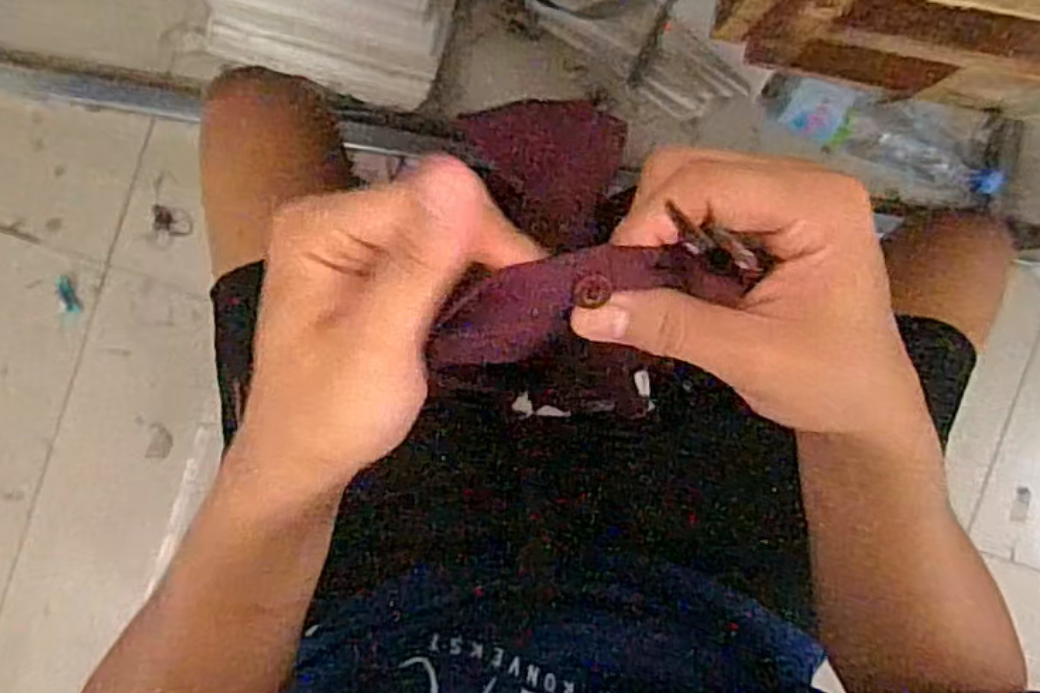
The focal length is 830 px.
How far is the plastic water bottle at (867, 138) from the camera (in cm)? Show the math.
Endpoints: (765, 115), (1000, 164)
Actual span ≈ 30.8 cm
Apparent span = sqrt((1000 - 765)^2 + (164 - 115)^2) = 240 px
Distance = focal length * actual span / apparent span = 830 * 30.8 / 240 = 106.5 cm
